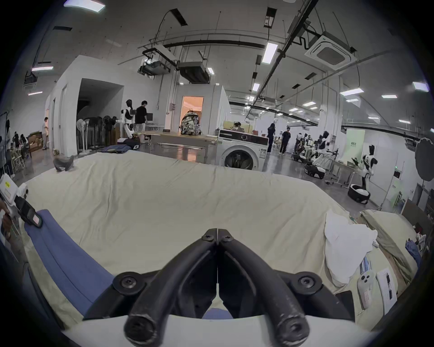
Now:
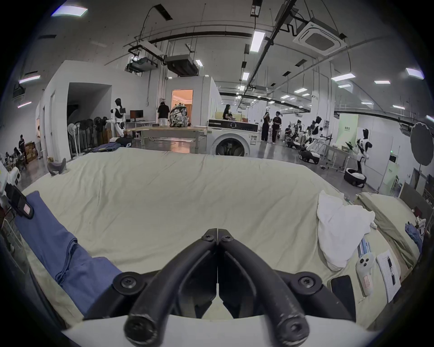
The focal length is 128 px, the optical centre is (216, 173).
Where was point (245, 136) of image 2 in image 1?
[255, 149]
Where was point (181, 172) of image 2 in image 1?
[194, 183]
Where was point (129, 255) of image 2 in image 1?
[144, 269]
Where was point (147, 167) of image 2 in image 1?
[158, 175]
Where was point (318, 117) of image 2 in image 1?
[325, 132]
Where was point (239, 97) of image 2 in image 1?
[248, 108]
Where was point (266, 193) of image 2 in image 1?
[278, 210]
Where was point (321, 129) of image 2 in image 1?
[328, 144]
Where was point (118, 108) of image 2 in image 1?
[128, 109]
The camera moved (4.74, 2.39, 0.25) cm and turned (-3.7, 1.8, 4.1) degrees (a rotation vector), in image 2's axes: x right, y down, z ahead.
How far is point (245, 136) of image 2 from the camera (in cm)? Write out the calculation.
In image 1: (255, 149)
Lens distortion: small
Without the rotation = (255, 149) rotated by (3.7, -1.8, -4.1) degrees = (249, 138)
Shift in x = 249 - 245 = 4 px, too small to triangulate
Depth ≈ 143.1 cm
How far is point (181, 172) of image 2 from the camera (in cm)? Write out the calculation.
In image 1: (194, 183)
Lens distortion: small
Without the rotation = (194, 183) rotated by (3.7, -1.8, -4.1) degrees = (190, 176)
Shift in x = 190 - 181 = 9 px, too small to triangulate
Depth ≈ 64.0 cm
